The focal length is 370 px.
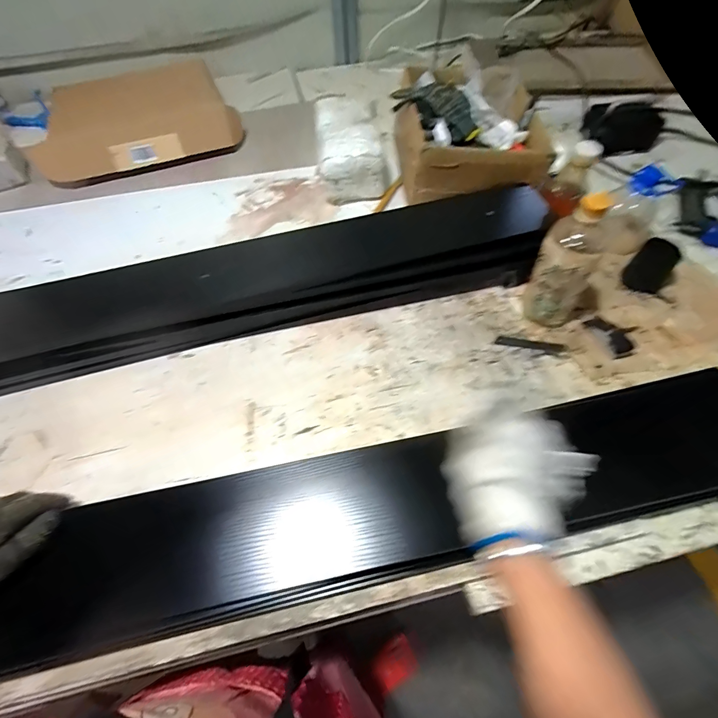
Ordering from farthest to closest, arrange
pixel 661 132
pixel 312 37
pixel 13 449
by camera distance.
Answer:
pixel 312 37 > pixel 661 132 > pixel 13 449

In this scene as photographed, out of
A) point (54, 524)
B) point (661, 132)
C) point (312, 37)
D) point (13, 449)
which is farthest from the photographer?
point (312, 37)

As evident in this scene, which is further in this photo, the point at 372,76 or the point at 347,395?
the point at 372,76

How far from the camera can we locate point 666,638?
1004 mm

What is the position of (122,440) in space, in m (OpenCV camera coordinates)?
(-0.315, 0.108, 0.492)

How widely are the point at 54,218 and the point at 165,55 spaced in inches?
27.03

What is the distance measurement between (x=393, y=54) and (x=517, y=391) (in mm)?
1107

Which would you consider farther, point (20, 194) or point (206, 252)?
point (20, 194)

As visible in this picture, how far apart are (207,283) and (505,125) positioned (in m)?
0.642

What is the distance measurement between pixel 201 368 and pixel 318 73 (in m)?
1.041

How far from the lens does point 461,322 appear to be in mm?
580

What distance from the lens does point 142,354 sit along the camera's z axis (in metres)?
0.551

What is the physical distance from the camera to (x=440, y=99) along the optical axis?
0.684m

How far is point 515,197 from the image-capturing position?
1.913ft

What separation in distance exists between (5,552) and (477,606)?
46.8cm

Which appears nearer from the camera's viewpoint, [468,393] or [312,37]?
[468,393]

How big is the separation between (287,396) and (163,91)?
737 millimetres

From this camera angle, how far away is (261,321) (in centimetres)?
56.2

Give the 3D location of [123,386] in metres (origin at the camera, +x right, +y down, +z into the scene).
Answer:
(-0.346, 0.040, 0.543)

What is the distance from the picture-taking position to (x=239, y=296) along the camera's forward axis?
50.4 cm

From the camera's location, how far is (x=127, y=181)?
0.881 m

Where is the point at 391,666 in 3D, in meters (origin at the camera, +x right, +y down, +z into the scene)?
(0.088, 0.828, 0.996)

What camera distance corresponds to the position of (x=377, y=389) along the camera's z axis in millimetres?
515
